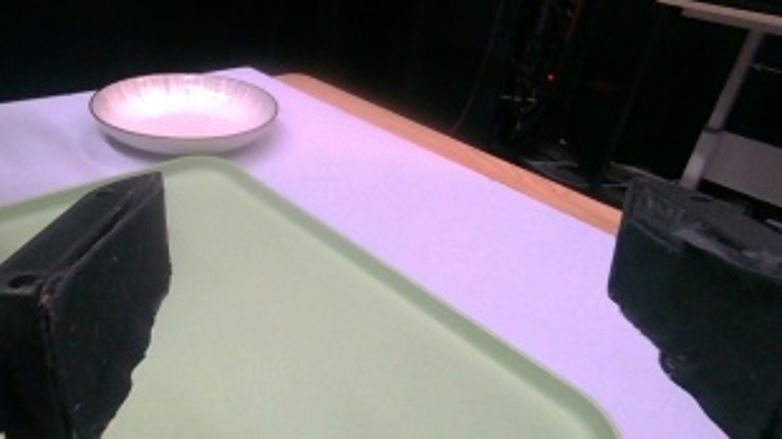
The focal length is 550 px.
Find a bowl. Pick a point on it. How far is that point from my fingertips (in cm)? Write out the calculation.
Where the fingertips would meet: pixel (378, 210), depth ≈ 11.2 cm
Bowl: pixel (162, 112), depth ≈ 59.3 cm
Forward = object depth − fingertip depth = 59.3 − 11.2 = 48.1 cm
Right of the fingertips ≈ -19.5 cm
Down from the fingertips ≈ -7.8 cm
Total distance = √(forward² + right² + down²) = √(48.1² + (-19.5)² + (-7.8)²) = 52.5 cm
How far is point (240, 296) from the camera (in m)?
0.345
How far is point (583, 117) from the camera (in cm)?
229.5
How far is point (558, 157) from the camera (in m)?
2.324
